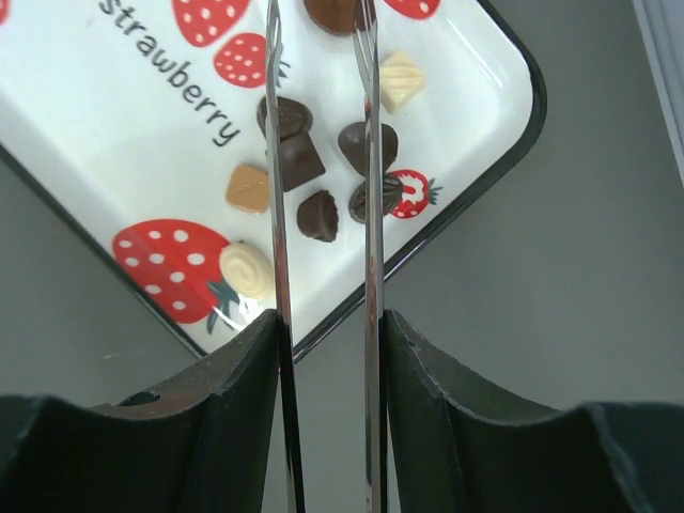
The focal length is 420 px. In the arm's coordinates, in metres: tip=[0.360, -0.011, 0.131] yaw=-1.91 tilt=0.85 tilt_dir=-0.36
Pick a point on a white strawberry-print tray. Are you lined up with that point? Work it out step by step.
White strawberry-print tray: at (129, 114)
Going straight down, the gripper lands at: (328, 288)
Error right in the image: about -0.118 m
Error up in the image: about 0.104 m
Image right, in the arm's axes = (cos(yaw), sin(yaw)) = (cos(-1.91), sin(-1.91)) = (-0.333, -0.943)
Image up, in the arm's axes = (-sin(yaw), cos(yaw)) = (0.943, -0.333)
Move = error right * image right + error up * image up = -0.118 * (-0.333, -0.943) + 0.104 * (0.943, -0.333) = (0.137, 0.077) m
Goal = tip + move = (0.360, -0.011) + (0.137, 0.077) = (0.497, 0.066) m
Length of the move = sqrt(0.137^2 + 0.077^2) = 0.157 m
Lined up (within 0.02 m)? 0.157 >= 0.02, so no
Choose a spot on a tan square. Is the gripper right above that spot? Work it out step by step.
Tan square: at (248, 195)
Going straight down, the gripper lands at: (328, 288)
Error right in the image: about -0.047 m
Error up in the image: about 0.056 m
Image right, in the arm's axes = (cos(yaw), sin(yaw)) = (cos(-1.91), sin(-1.91)) = (-0.333, -0.943)
Image up, in the arm's axes = (-sin(yaw), cos(yaw)) = (0.943, -0.333)
Move = error right * image right + error up * image up = -0.047 * (-0.333, -0.943) + 0.056 * (0.943, -0.333) = (0.068, 0.026) m
Goal = tip + move = (0.360, -0.011) + (0.068, 0.026) = (0.428, 0.015) m
Length of the move = sqrt(0.068^2 + 0.026^2) = 0.073 m
Lined up (within 0.02 m)? 0.073 >= 0.02, so no
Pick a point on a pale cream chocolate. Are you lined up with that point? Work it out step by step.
Pale cream chocolate: at (402, 79)
Going straight down, the gripper lands at: (328, 288)
Error right in the image: about 0.042 m
Error up in the image: about 0.124 m
Image right, in the arm's axes = (cos(yaw), sin(yaw)) = (cos(-1.91), sin(-1.91)) = (-0.333, -0.943)
Image up, in the arm's axes = (-sin(yaw), cos(yaw)) = (0.943, -0.333)
Move = error right * image right + error up * image up = 0.042 * (-0.333, -0.943) + 0.124 * (0.943, -0.333) = (0.103, -0.081) m
Goal = tip + move = (0.360, -0.011) + (0.103, -0.081) = (0.463, -0.092) m
Length of the move = sqrt(0.103^2 + (-0.081)^2) = 0.131 m
Lined up (within 0.02 m)? 0.131 >= 0.02, so no
